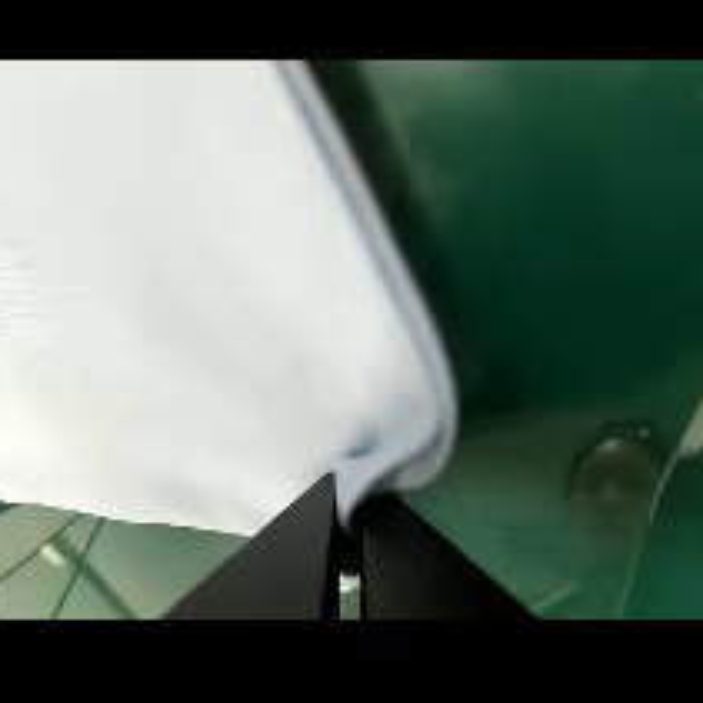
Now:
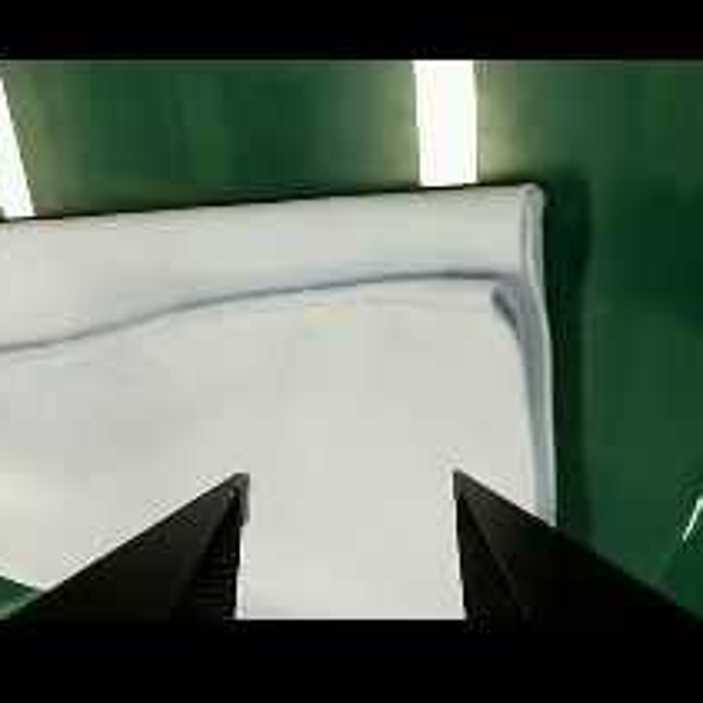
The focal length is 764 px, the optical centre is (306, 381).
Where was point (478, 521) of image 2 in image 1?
on the gripper
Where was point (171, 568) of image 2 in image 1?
on the gripper
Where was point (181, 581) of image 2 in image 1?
on the gripper
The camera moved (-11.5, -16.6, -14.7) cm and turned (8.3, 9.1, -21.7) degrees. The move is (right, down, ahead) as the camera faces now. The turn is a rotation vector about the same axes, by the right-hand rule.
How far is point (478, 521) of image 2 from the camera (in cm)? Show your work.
In image 1: it moves with the camera, so can't triangulate
Depth ≈ 16.2 cm
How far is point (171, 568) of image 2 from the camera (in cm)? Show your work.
In image 1: it moves with the camera, so can't triangulate
Depth ≈ 11.8 cm
